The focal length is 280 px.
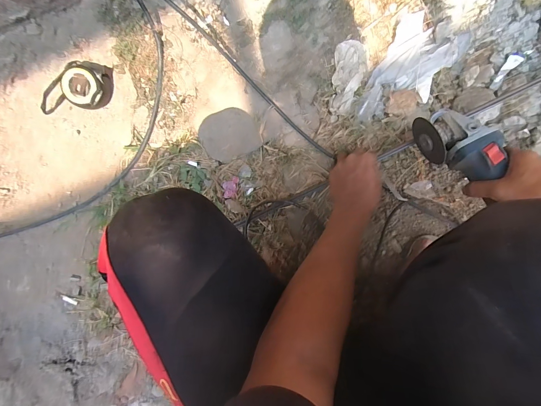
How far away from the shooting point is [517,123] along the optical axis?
1.693ft

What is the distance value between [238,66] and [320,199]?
0.290 meters

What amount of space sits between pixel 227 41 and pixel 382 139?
34.6 cm

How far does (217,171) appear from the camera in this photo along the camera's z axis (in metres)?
0.574

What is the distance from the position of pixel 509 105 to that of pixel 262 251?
552 mm

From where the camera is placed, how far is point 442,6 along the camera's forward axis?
0.520m

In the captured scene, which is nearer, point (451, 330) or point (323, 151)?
point (451, 330)

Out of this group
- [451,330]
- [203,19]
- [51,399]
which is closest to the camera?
[451,330]

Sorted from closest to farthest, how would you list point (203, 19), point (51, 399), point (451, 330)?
point (451, 330), point (203, 19), point (51, 399)

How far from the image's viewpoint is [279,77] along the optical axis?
1.709 ft

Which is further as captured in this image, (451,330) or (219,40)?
(219,40)

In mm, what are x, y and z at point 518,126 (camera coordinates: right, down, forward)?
(467, -143, 530)

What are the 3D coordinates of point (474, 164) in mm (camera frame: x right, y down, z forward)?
(298, -56, 410)

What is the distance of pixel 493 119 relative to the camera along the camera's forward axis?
1.743 feet

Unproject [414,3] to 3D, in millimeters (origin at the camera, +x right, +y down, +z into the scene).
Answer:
(263, -364, 515)

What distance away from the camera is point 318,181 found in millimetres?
552

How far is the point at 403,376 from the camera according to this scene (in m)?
0.250

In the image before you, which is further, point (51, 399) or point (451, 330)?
point (51, 399)

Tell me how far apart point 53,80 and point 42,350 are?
53.2 centimetres

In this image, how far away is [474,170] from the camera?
16.32 inches

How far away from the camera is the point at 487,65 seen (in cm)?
54.6

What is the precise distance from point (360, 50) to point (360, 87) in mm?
64

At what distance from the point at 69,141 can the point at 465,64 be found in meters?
0.778
